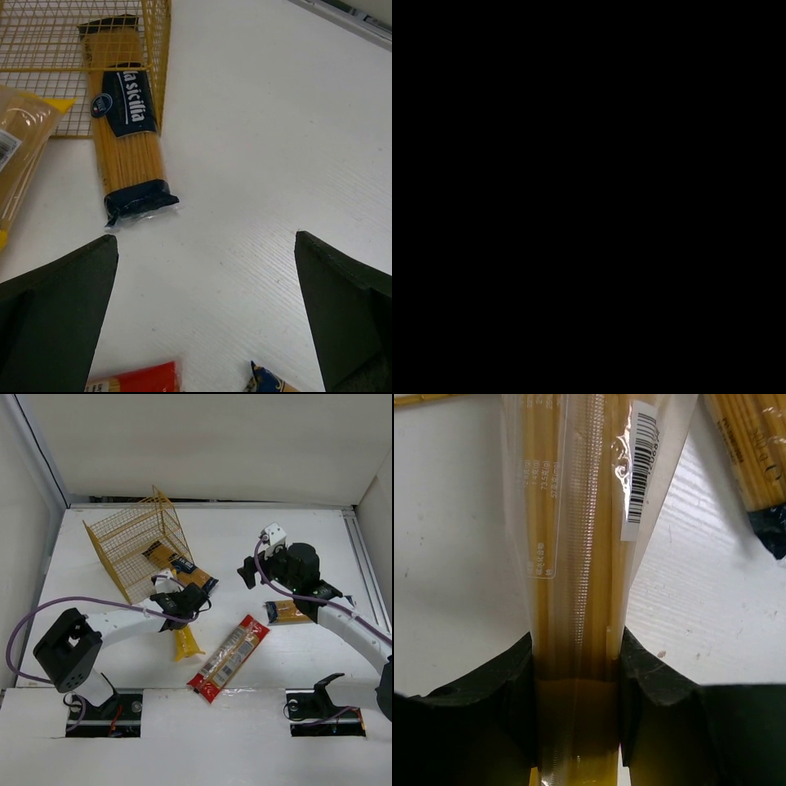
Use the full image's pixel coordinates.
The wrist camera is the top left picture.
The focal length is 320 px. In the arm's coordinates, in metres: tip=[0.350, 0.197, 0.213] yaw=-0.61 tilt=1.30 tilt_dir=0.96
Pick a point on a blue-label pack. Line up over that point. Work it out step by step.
Blue-label pack: at (127, 155)
Where the gripper would land: (212, 296)
Gap right in the picture ≈ -0.089 m
Gap up in the picture ≈ 0.139 m
Picture right, in the arm's axes = (cos(yaw), sin(yaw)) = (cos(-0.61), sin(-0.61)) = (0.820, -0.573)
Picture up, in the arm's axes = (-sin(yaw), cos(yaw)) = (0.573, 0.820)
Move = gap right · picture right + gap up · picture up = -0.089 · (0.820, -0.573) + 0.139 · (0.573, 0.820) = (0.007, 0.165) m
New position = tip + move = (0.350, 0.197) + (0.007, 0.165) = (0.357, 0.362) m
Distance to move = √(0.007² + 0.165²) = 0.165 m
Lined up to begin with (within 0.02 m)? 0.165 ≥ 0.02, so no
